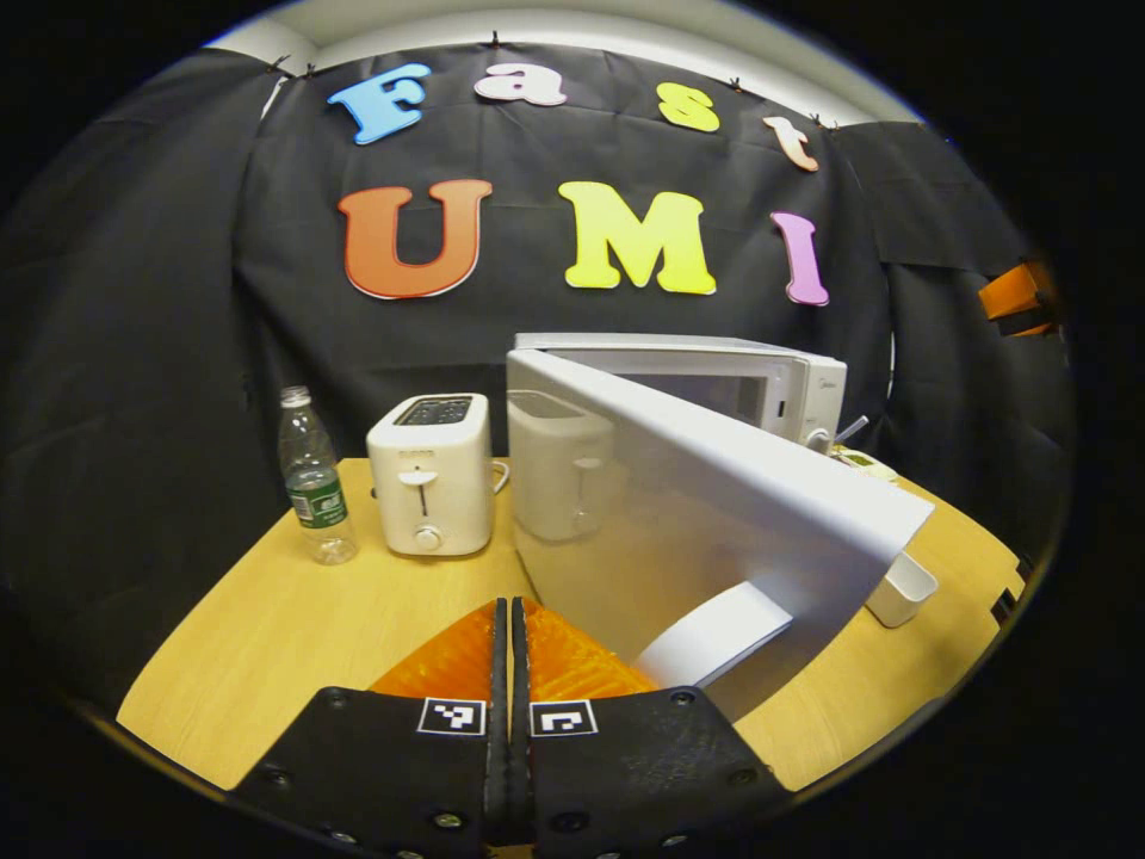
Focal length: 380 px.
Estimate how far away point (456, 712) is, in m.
0.06
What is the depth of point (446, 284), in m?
0.65
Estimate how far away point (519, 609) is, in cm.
12.7
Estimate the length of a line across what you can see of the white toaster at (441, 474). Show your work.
Real size ~ 12.2 cm
Edges: (372, 479), (491, 472)
Apparent size = sqrt((491 - 372)**2 + (479 - 472)**2) = 119 px
